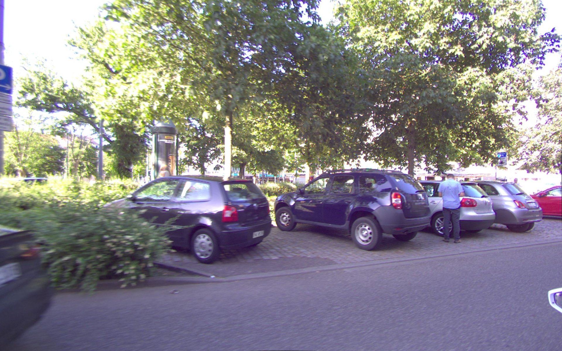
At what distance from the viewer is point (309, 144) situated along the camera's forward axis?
17.9 meters

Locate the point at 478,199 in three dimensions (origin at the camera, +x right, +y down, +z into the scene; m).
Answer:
(5.09, 0.56, 7.50)

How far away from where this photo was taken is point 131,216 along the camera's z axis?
3.93 metres

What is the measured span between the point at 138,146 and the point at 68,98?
325 inches

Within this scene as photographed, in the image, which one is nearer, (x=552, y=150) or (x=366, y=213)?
(x=366, y=213)

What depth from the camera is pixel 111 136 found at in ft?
118

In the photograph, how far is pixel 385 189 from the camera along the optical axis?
589cm

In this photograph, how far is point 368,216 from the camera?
6.05 m

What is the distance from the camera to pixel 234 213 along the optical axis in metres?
4.89

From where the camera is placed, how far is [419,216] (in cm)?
599

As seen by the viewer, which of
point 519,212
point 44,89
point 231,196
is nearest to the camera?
point 231,196

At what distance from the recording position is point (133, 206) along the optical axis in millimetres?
4197

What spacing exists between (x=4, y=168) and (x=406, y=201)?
13.1m

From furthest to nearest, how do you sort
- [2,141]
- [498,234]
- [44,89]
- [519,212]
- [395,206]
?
[44,89], [2,141], [519,212], [498,234], [395,206]

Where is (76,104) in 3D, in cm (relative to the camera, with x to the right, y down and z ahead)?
(-2367, -802, 3296)

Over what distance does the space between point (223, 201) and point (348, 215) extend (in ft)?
9.88

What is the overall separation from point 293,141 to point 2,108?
12.7 metres

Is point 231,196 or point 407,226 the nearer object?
point 231,196

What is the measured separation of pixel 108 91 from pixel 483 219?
35.5 feet

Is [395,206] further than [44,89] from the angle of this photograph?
No

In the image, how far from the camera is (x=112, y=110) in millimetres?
8617

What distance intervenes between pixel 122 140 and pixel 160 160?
20.5 metres

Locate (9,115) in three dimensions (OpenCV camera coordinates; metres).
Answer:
(-6.00, -1.31, 6.33)
